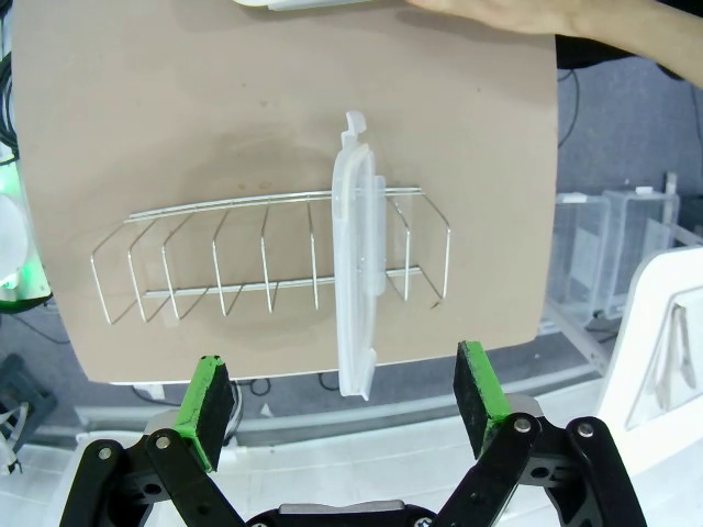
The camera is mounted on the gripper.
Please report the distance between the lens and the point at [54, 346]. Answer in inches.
54.6 inches

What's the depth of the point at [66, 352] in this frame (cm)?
140.7 centimeters

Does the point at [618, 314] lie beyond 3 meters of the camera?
no

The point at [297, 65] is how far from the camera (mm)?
333 millimeters

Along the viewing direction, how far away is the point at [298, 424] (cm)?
164.7 centimeters

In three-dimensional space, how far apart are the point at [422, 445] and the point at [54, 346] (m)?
1.644 meters

